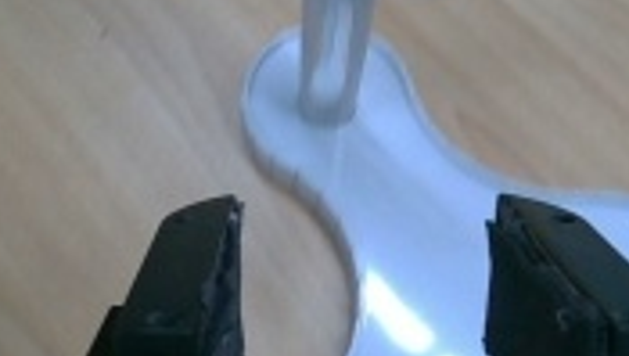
The photo places the spot at <95, 282> at a depth of 10.0 inches.
The photo places the spot at <66, 145> at a depth of 10.8 inches.
The photo places the spot at <134, 329> at a depth of 3.0 inches.
The photo places the spot at <278, 106> at a depth of 10.6 inches.
